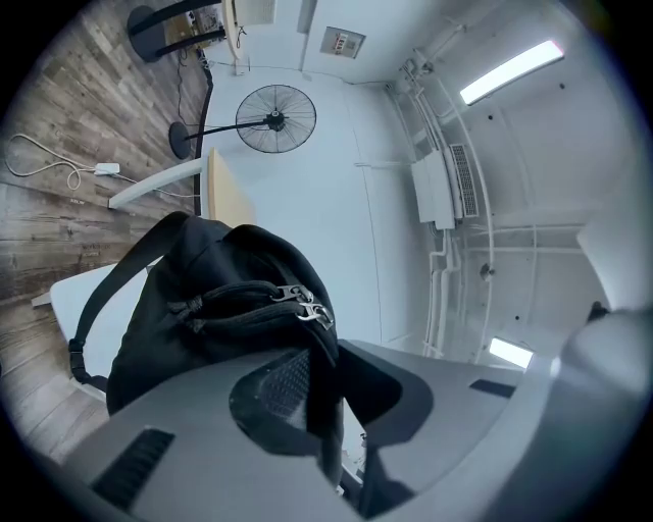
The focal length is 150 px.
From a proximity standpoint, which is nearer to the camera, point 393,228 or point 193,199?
point 193,199

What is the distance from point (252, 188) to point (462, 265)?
2935 mm

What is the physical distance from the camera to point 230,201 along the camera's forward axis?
731 mm

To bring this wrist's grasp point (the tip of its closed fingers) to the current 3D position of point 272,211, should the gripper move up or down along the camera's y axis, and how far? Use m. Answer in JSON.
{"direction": "up", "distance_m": 0.640}

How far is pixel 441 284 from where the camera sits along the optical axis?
1.718 meters

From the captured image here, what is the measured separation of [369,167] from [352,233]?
103.6cm

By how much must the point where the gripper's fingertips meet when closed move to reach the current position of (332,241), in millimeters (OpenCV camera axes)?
(65, -316, 1765)

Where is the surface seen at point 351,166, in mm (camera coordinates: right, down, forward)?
(345, -1308, 1885)

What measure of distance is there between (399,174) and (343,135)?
1.047 m

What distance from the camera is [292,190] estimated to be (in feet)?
5.612

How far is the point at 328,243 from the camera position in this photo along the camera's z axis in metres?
1.861

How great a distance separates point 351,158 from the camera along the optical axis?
1878 millimetres

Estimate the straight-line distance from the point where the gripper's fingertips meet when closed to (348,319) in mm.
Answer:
2041

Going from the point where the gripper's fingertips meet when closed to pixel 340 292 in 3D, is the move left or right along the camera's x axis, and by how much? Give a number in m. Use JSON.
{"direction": "right", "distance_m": 0.172}

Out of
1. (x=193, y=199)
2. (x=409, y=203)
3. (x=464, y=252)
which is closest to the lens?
(x=193, y=199)

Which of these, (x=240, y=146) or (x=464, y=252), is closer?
(x=240, y=146)

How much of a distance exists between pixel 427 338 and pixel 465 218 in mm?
1815

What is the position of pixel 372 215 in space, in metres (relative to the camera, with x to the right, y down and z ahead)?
(0.639, -0.642, 2.005)

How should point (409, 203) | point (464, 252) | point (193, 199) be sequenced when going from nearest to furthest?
1. point (193, 199)
2. point (464, 252)
3. point (409, 203)

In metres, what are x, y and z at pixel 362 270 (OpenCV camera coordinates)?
(0.485, 0.110, 2.007)

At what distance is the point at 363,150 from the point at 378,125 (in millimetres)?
676

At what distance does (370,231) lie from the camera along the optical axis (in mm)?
2009

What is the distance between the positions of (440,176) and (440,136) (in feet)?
2.468

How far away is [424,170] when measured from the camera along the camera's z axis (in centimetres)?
171.6

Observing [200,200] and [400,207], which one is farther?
[400,207]

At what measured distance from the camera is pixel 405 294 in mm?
2233

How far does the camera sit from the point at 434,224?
6.125 feet
